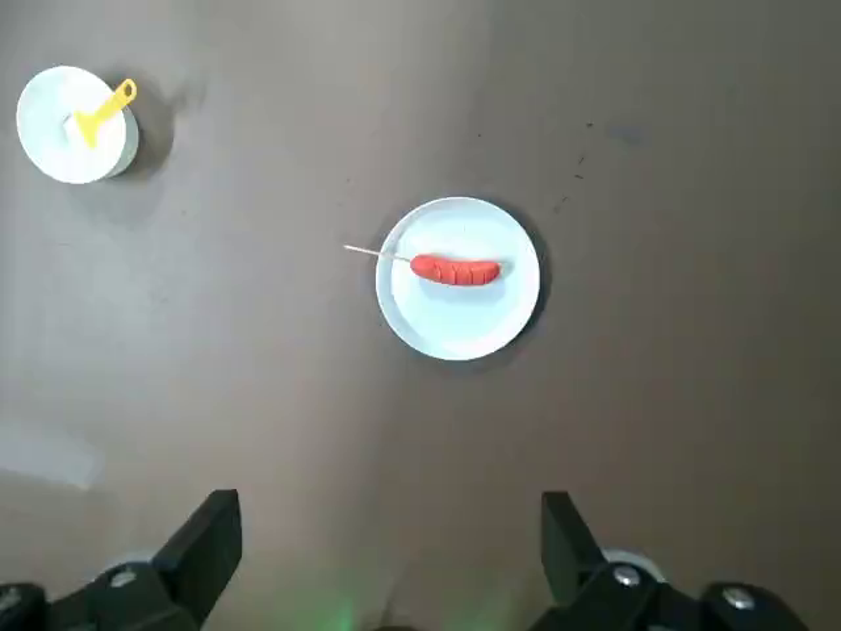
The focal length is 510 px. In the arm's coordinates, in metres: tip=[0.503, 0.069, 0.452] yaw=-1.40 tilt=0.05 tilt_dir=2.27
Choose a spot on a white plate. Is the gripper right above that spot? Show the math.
White plate: at (448, 322)
Going straight down, the gripper lands at: (433, 310)
Offset right in the image ≈ 0.018 m
Offset up in the image ≈ -0.015 m
Image right, in the arm's axes = (cos(yaw), sin(yaw)) = (cos(-1.40), sin(-1.40)) = (0.170, -0.985)
Image up, in the arm's axes = (-sin(yaw), cos(yaw)) = (0.985, 0.170)
Move = offset right · image right + offset up · image up = 0.018 · (0.170, -0.985) + (-0.015) · (0.985, 0.170) = (-0.012, -0.020) m
Target = tip + move = (0.503, 0.069) + (-0.012, -0.020) = (0.491, 0.049) m
Length of the move = √((-0.012)² + (-0.020)²) = 0.023 m
Lined up (within 0.02 m)? 0.023 ≥ 0.02, so no
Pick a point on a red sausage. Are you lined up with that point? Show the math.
Red sausage: at (444, 270)
Going straight down, the gripper lands at: (433, 310)
Offset right in the image ≈ 0.013 m
Offset up in the image ≈ 0.047 m
Image right, in the arm's axes = (cos(yaw), sin(yaw)) = (cos(-1.40), sin(-1.40)) = (0.170, -0.985)
Image up, in the arm's axes = (-sin(yaw), cos(yaw)) = (0.985, 0.170)
Move = offset right · image right + offset up · image up = 0.013 · (0.170, -0.985) + 0.047 · (0.985, 0.170) = (0.049, -0.005) m
Target = tip + move = (0.503, 0.069) + (0.049, -0.005) = (0.552, 0.064) m
Length of the move = √(0.049² + (-0.005)²) = 0.049 m
Lined up (within 0.02 m)? 0.049 ≥ 0.02, so no
